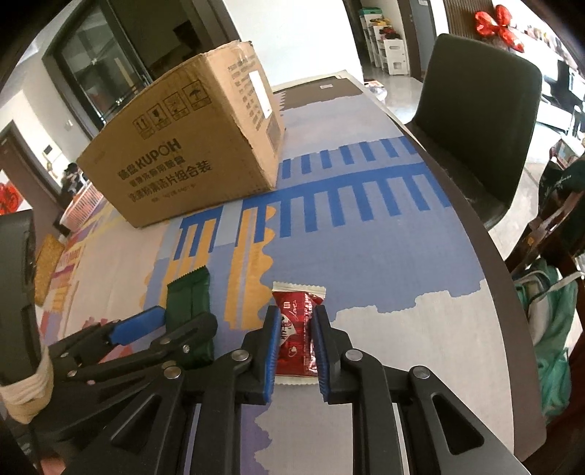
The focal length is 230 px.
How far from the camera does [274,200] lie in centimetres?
21.4

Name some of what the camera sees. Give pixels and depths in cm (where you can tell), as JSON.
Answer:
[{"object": "table", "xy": [421, 255], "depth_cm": 14.0}, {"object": "dark chair", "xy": [479, 109]}, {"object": "green packet", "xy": [190, 296], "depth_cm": 16.7}, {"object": "small red candy packet", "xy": [297, 329], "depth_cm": 11.0}]

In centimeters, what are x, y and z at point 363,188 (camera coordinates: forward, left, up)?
(18.9, -6.0, 5.6)

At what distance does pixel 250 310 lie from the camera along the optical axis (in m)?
0.157

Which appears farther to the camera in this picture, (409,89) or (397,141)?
(409,89)

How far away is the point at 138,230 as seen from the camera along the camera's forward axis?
0.280 meters

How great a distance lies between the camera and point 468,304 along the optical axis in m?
0.110

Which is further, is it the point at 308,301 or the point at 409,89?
the point at 409,89

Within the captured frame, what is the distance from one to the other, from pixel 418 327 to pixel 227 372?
0.357 feet

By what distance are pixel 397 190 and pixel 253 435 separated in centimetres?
21.6

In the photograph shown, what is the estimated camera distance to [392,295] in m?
0.132

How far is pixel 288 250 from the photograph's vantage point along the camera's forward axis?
17.6 centimetres

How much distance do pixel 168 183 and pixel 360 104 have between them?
302 millimetres

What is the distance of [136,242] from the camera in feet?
0.863

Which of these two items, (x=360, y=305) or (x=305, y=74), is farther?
(x=305, y=74)

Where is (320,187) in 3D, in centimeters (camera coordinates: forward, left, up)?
(20.5, -2.3, 6.0)

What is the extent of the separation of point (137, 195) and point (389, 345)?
0.293 meters

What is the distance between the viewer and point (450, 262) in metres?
0.129
